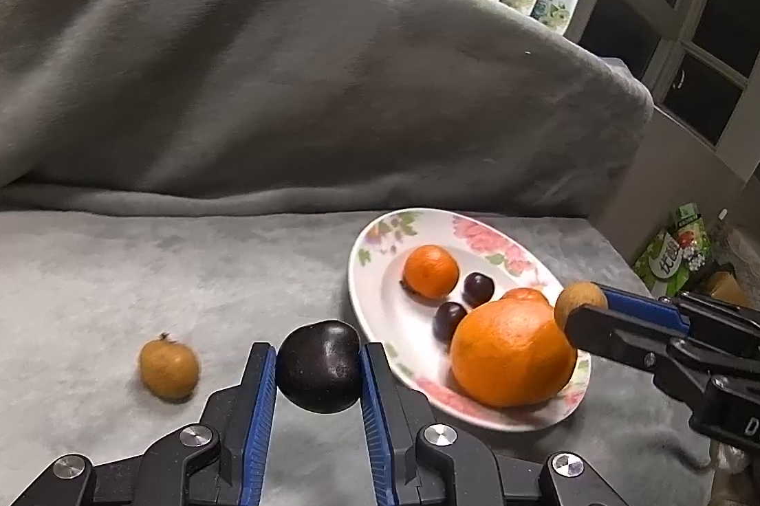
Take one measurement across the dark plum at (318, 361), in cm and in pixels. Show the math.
True span ≈ 2.6 cm
Opposite edges: (318, 322), (318, 413)
Apparent span = 413 − 322 = 91 px
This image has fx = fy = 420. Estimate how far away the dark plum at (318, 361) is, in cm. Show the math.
Distance from the camera = focal length × true span ÷ apparent span = 420 × 2.6 ÷ 91 = 12.0 cm
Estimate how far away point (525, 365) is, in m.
0.180
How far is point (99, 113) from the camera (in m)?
0.222
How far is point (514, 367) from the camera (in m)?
0.182
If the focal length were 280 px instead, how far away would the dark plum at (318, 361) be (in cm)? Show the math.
Distance from the camera = focal length × true span ÷ apparent span = 280 × 2.6 ÷ 91 = 8.0 cm
